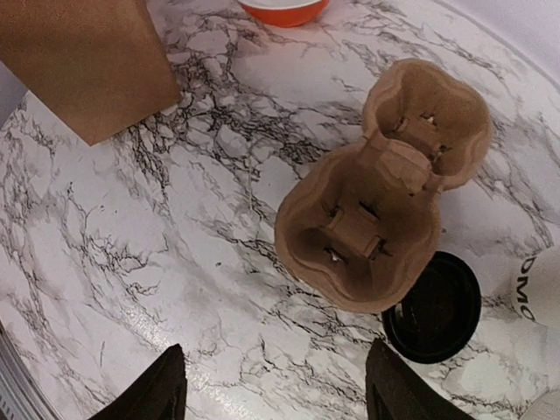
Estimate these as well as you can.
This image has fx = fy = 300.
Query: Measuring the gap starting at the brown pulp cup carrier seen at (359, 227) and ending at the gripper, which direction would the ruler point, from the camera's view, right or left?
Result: left
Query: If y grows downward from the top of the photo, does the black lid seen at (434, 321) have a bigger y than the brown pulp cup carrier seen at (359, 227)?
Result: yes
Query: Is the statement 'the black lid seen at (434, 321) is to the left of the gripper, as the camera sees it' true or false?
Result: false
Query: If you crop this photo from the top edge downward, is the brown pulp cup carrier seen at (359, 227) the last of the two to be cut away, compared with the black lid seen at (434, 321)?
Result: no
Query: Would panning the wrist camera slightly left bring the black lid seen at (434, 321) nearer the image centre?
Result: no
